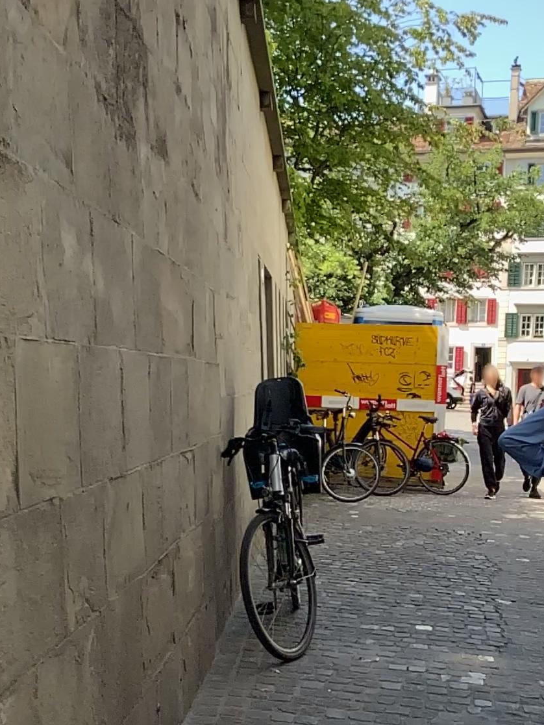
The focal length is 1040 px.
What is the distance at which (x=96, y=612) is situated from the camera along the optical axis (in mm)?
2675

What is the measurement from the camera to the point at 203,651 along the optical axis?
4.50m

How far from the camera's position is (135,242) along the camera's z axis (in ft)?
10.7

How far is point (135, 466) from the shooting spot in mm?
3128

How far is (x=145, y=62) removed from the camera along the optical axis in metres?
3.49

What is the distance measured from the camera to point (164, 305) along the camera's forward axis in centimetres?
371
